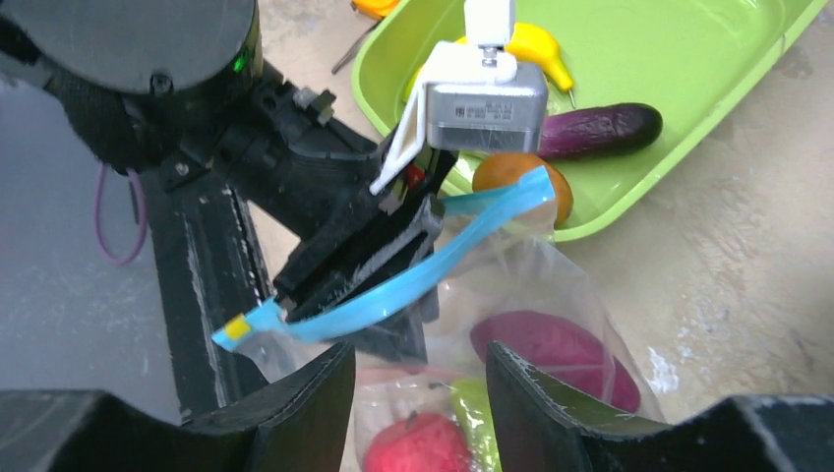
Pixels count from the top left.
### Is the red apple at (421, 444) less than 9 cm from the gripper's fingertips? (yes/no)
No.

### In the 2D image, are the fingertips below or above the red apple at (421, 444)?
Above.

